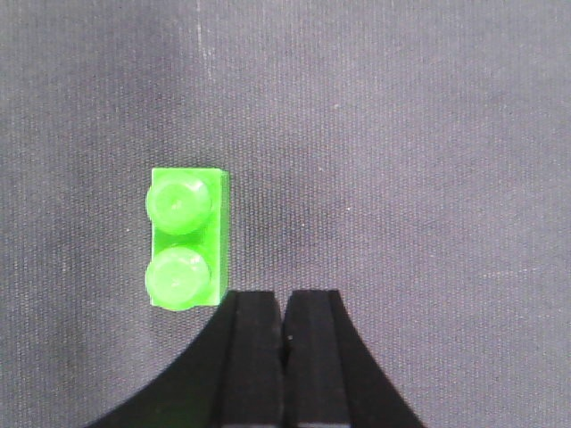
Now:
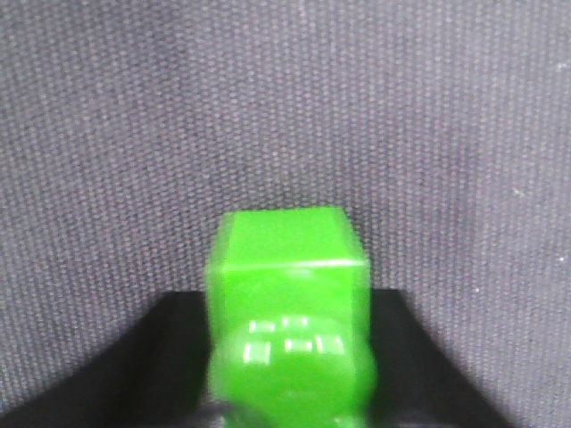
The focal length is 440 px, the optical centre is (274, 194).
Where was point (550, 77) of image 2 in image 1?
[332, 106]
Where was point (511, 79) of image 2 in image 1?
[314, 106]
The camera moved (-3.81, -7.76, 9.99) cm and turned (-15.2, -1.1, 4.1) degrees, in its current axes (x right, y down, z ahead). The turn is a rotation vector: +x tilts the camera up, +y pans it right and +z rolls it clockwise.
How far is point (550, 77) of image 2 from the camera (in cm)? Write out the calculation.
Match in image 1: (332, 106)
Lens distortion: small
With the camera's turn undone = (332, 106) rotated by (15.2, 1.1, -4.1) degrees = (335, -31)
Disparity in x = 335 − 550 = -215 px
Pixels from centre = 335 − 274 = 61 px
Depth = (focal length × move right − pixels from centre × move ahead) / disparity = (440 × (-3.81) − 61 × 9.99) / (-215) = (-1676.4 − 609.39) / (-215) = -2285.79 / (-215) = 10.6 cm
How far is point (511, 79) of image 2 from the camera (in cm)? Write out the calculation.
Match in image 1: (314, 106)
Lens distortion: small
With the camera's turn undone = (314, 106) rotated by (15.2, 1.1, -4.1) degrees = (315, -29)
Disparity in x = 315 − 511 = -196 px
Pixels from centre = 315 − 274 = 41 px
Depth = (focal length × move right − pixels from centre × move ahead) / disparity = (440 × (-3.81) − 41 × 9.99) / (-196) = (-1676.4 − 409.59) / (-196) = -2085.99 / (-196) = 10.6 cm
